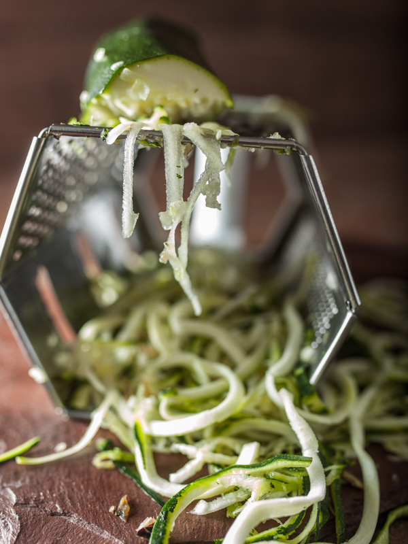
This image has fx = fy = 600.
Is the zucchini at (149, 77) at a shallower depth than the spot at pixel (79, 306)? Write 1 for yes and 0 for no.
1
Find the depth of the spot at pixel (253, 423). Measure in centimeters.
Estimated at 22.2 centimetres.
Please compute the straight-line distance between the spot at pixel (296, 387) and the zucchini at (149, 77). Measure in centimeters.
12.4 centimetres
